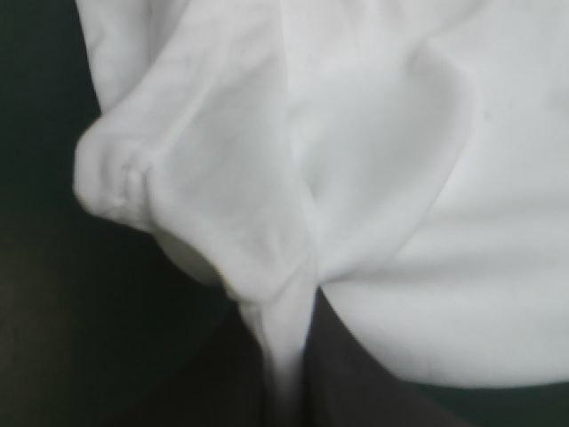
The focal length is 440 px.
From this vantage point, how far off is point [193, 406]?
Answer: ~2.5 inches
Need to know if point [320, 413] is further from the camera than point [22, 23].
Answer: No
quick check: point [277, 342] or point [412, 413] closer to cam?
Answer: Point [412, 413]
Depth reading at point [419, 407]?
Answer: ~2.5 inches
what is distance of point [367, 356] to the camera
Answer: ~3.1 inches
I'm wondering how far point [367, 356] is from point [320, 413].
Answer: ~0.8 inches
